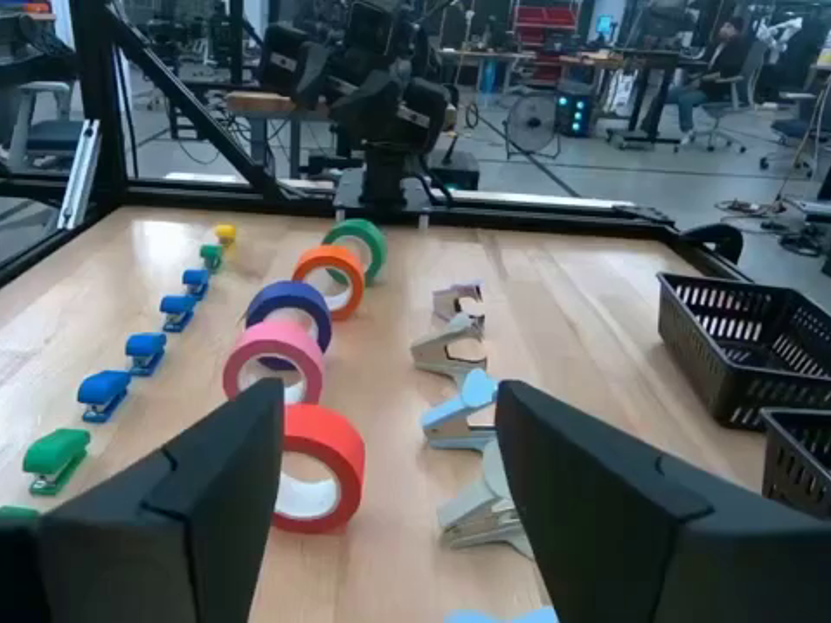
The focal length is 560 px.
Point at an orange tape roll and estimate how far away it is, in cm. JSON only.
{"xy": [317, 504], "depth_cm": 28.0}
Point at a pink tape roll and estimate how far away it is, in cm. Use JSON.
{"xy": [279, 338], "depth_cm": 32.7}
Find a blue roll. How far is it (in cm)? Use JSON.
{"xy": [286, 295], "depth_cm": 38.4}
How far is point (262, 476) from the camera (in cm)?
8.7
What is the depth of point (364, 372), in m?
0.41
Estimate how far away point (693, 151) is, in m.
4.66
